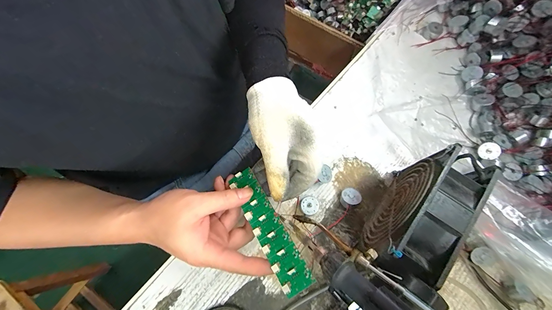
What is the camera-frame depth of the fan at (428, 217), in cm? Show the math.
Edge pixels: (458, 143), (391, 271)
Physical span parallel to the image plane ≈ 15.0 cm
Span in pixels = √((458 - 391)² + (271 - 143)²) = 144 px
Focal length ≈ 240 px
Distance = focal length × physical span / span in pixels = 240 × 15.0 / 144 = 25.0 cm
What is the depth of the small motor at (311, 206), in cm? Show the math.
Edge pixels: (299, 205), (319, 205)
Physical span parallel to the image plane ≈ 2.6 cm
Span in pixels = 319 - 299 = 20 px
Distance = focal length × physical span / span in pixels = 240 × 2.6 / 20 = 31.2 cm
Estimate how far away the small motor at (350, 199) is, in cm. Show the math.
Edge pixels: (340, 198), (362, 198)
Physical span parallel to the image plane ≈ 2.8 cm
Span in pixels = 362 - 340 = 22 px
Distance = focal length × physical span / span in pixels = 240 × 2.8 / 22 = 30.5 cm
